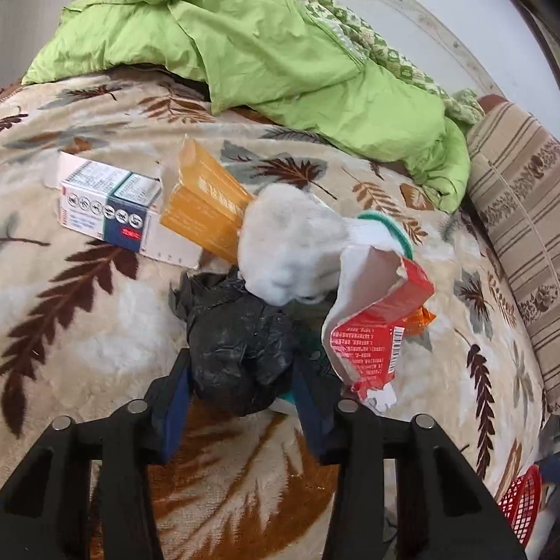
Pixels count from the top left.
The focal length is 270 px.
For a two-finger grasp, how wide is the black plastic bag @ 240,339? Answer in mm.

About 44 mm

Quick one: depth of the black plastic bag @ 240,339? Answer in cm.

About 10.3 cm

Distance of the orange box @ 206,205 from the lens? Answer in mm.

About 126 mm

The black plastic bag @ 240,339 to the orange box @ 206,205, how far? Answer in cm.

About 6.7 cm

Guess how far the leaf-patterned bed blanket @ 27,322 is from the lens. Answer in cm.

About 11.2 cm

